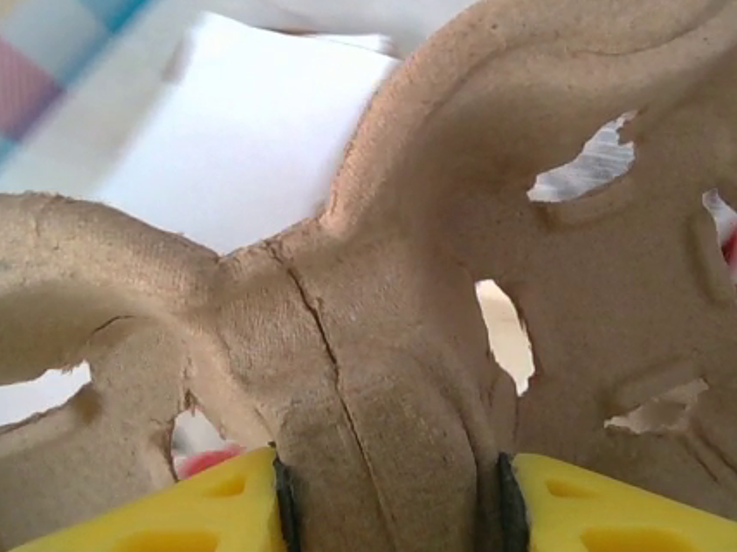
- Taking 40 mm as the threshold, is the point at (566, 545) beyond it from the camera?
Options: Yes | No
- Yes
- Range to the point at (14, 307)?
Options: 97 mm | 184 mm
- 97 mm
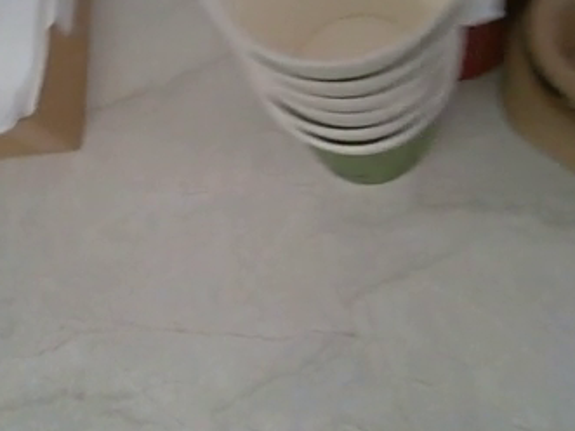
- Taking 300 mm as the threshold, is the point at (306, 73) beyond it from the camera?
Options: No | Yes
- No
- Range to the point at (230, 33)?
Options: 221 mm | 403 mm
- 221 mm
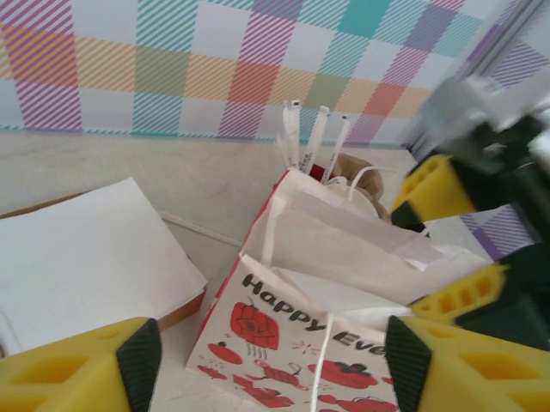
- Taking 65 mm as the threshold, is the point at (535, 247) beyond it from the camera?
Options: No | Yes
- Yes
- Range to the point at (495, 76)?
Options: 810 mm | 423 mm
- 810 mm
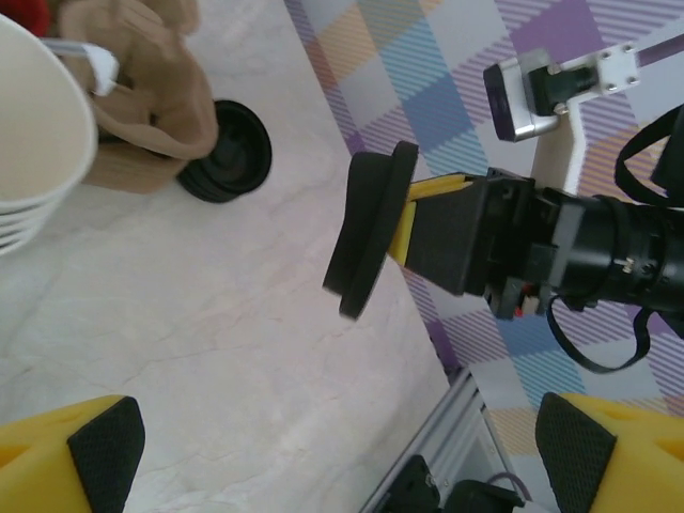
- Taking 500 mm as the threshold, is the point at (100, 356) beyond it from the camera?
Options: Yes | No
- No
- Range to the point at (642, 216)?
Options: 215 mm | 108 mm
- 215 mm
